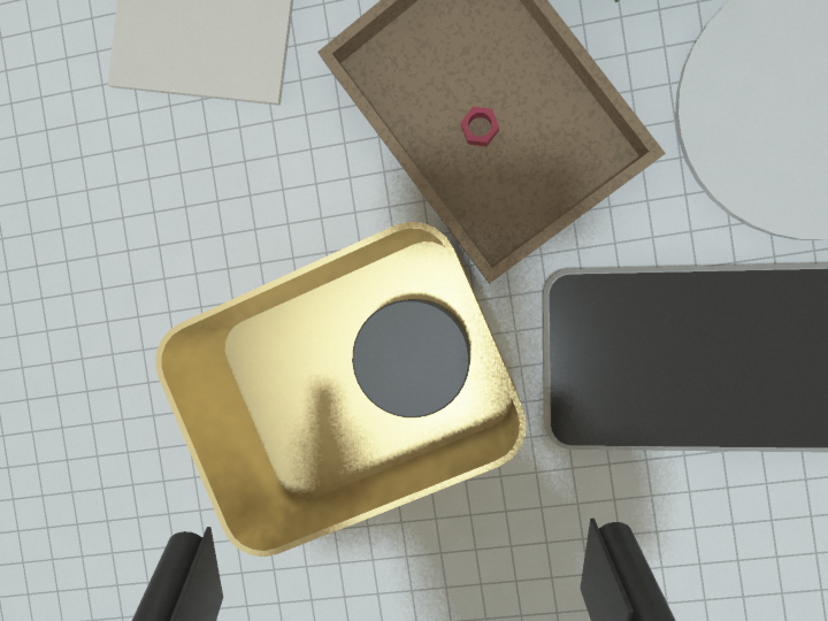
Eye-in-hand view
Q1. left or right for the coaster at (760, 115)
A1. right

Q2. I need the distance from the fingertips to the tray at (530, 105). Give it in cm.
A2. 17.5cm

Q3. Should the TCP slide left or right to align with the phone at (687, 358)?
A3. right

Q4. Say how far the tool tip is from the nut at (477, 114). Give it in cm.
A4. 16.6cm

Q5. The gripper needs to line up with the tile at (201, 47); what side-to-side move does that take in cm?
A5. left 8.0cm

Q6. If I want the fingers aimed exactly at the surface at (163, 69), how do I shift them without going forward in cm?
A6. left 9.6cm, up 9.2cm

Q7. How far does the cylinder at (412, 358) lie from the point of view of this shot in cm?
A7. 22.0cm

